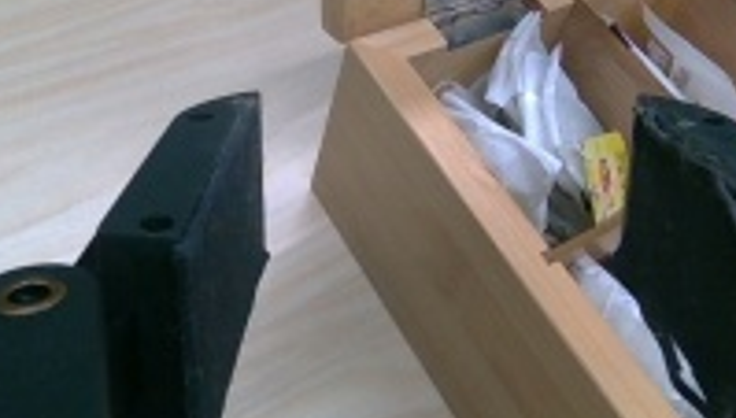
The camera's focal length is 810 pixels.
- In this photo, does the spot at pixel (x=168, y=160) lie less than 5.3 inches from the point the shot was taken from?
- Yes.
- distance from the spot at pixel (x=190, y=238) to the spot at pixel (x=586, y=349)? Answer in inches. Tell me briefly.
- About 5.0 inches apart.
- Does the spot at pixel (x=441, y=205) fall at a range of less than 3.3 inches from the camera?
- No.
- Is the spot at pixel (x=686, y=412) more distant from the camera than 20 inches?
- No.
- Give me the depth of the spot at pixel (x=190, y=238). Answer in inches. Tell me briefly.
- About 3.0 inches.
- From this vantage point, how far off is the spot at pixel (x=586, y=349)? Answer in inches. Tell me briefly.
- Somewhere near 7.2 inches.
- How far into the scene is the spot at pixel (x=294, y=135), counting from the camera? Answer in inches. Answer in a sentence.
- It's 11.5 inches away.
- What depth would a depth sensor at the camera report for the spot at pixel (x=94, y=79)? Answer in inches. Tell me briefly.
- Maybe 11.4 inches.
